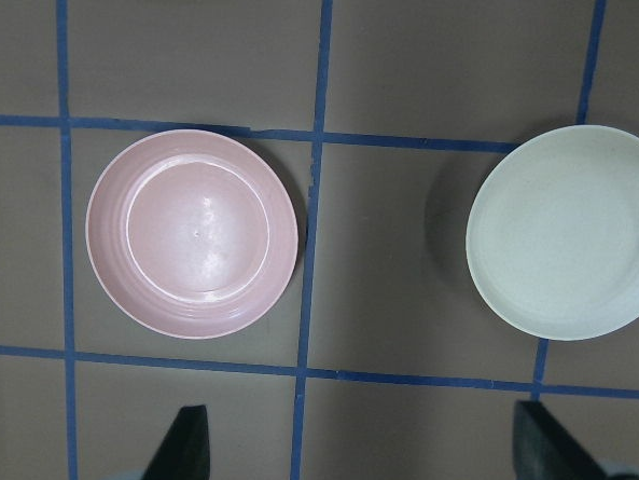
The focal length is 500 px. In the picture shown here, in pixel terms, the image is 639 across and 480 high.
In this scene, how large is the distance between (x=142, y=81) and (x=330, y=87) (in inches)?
6.96

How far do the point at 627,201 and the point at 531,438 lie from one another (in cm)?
42.2

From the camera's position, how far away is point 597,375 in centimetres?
51.7

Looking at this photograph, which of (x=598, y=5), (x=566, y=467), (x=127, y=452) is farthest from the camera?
(x=127, y=452)

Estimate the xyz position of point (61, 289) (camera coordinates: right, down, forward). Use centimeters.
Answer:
(-26.3, 5.1, 51.0)

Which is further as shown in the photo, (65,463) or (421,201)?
(65,463)

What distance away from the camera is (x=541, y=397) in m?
0.523

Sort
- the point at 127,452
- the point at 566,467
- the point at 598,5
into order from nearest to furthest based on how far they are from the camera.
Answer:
1. the point at 566,467
2. the point at 598,5
3. the point at 127,452

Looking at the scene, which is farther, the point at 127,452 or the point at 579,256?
the point at 127,452

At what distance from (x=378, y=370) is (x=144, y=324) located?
24.1 centimetres

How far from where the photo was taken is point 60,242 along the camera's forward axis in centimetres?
50.1

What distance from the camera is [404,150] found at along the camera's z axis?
0.476m

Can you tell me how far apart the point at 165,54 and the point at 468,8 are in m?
0.281

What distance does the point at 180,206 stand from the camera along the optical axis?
1.604 feet

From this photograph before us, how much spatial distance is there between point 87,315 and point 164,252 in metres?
0.107

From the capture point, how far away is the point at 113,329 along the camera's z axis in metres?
0.517

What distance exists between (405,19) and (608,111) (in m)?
0.208

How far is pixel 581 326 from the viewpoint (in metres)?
0.489

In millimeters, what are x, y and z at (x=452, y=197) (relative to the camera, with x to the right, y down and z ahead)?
(128, -41, 484)

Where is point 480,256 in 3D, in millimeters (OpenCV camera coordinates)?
(154, 16, 481)

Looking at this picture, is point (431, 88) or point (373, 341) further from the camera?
point (373, 341)

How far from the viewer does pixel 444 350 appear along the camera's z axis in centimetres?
51.4

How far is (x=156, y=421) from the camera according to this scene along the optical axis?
53.6cm
